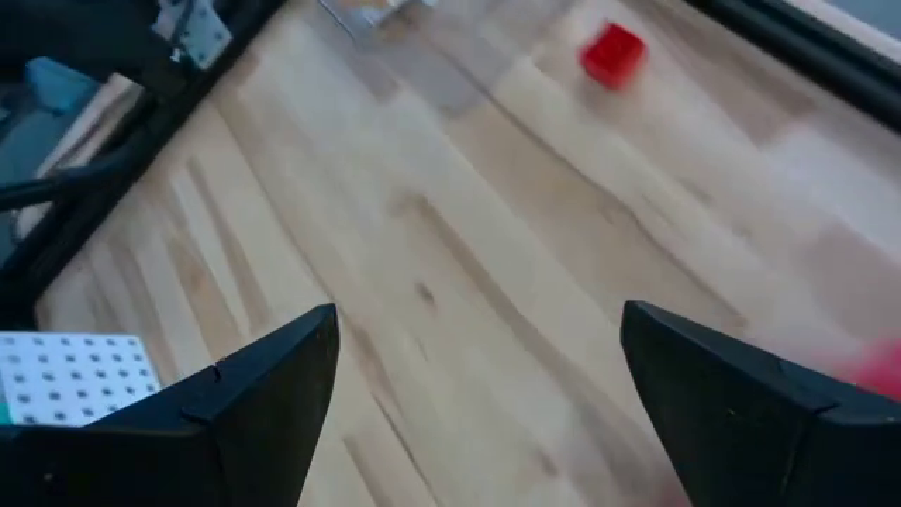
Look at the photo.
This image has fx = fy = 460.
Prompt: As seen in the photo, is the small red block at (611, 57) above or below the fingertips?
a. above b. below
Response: a

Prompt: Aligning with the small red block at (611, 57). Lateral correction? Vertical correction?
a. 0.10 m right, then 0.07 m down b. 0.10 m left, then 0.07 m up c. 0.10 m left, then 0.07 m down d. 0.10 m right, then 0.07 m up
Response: d

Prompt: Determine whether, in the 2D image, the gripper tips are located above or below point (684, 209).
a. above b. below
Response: b

